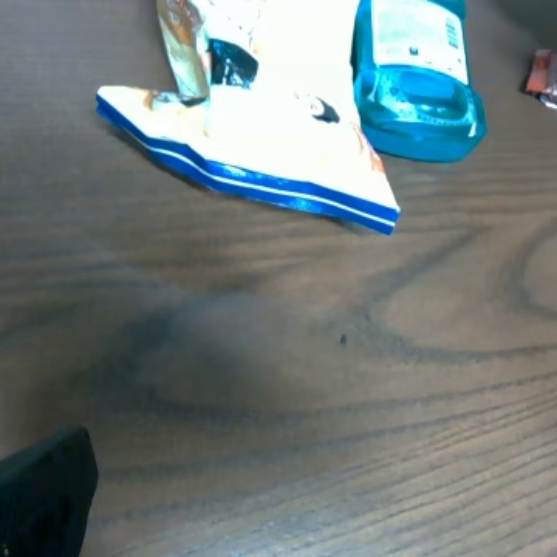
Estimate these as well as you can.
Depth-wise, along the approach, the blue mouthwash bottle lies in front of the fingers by two hundred eleven millimetres.
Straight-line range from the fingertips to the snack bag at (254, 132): one hundred fifty-eight millimetres.
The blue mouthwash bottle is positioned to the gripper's right.
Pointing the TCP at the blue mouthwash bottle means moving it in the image up.
